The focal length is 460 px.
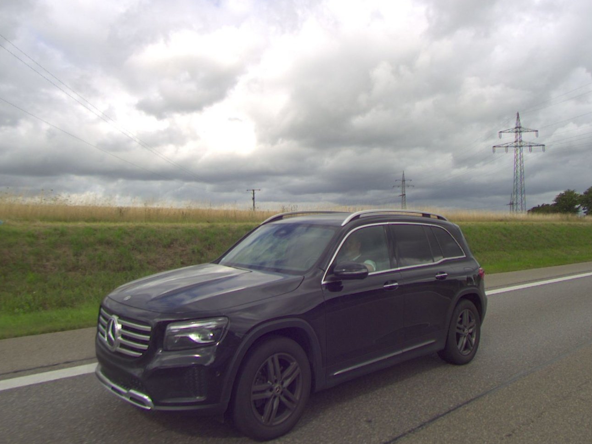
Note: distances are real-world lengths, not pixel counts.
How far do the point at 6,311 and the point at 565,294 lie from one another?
37.8ft

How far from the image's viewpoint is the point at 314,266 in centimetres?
581

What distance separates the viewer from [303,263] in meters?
5.69

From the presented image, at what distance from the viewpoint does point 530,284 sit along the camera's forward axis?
1216 cm

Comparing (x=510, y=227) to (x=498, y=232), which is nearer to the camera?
(x=498, y=232)

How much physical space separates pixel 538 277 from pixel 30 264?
13.9 meters

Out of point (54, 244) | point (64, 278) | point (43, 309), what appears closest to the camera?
point (43, 309)

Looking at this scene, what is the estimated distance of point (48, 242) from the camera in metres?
9.91

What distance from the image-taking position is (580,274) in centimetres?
1518

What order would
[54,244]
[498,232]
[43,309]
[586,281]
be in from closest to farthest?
[43,309], [54,244], [586,281], [498,232]

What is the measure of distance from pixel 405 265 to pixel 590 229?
129 ft

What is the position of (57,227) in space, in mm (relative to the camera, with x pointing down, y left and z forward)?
(121, 5710, 10571)

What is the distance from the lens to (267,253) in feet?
17.2

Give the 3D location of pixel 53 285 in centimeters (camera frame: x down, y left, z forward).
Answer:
(124, 496, 903)

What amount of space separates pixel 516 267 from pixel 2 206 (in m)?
17.9

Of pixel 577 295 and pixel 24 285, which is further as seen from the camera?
pixel 577 295

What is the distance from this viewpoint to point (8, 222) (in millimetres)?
10265

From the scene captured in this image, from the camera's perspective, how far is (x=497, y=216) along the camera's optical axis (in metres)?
31.5

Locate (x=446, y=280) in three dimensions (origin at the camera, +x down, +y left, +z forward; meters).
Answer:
(0.59, -1.56, 4.87)

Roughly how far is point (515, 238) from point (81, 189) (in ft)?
73.3

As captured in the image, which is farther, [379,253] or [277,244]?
[277,244]

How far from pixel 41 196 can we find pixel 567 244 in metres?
29.9

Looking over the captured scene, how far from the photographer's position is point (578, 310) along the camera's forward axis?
27.8ft
